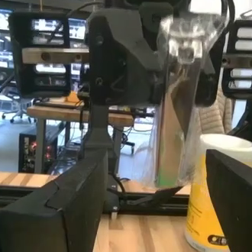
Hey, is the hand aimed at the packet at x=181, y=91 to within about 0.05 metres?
Yes
